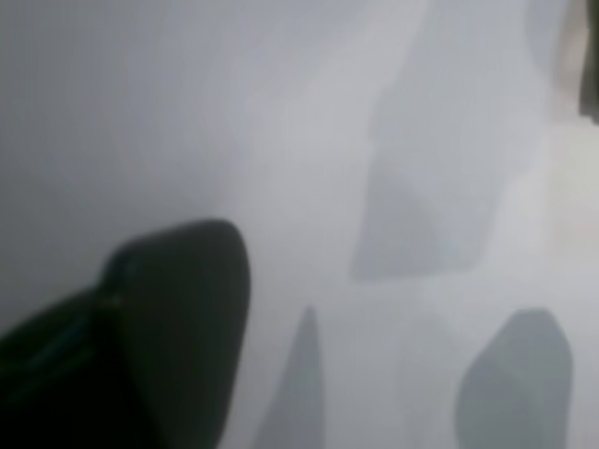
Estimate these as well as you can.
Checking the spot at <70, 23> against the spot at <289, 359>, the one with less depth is the spot at <289, 359>.
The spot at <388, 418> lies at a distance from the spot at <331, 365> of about 2cm.
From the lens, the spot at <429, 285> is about 16cm away.
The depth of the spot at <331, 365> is 16cm.
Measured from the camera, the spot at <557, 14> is 16cm away.
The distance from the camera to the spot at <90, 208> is 18cm.
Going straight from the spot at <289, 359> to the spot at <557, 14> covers 12cm.
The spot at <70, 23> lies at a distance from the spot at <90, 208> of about 5cm.
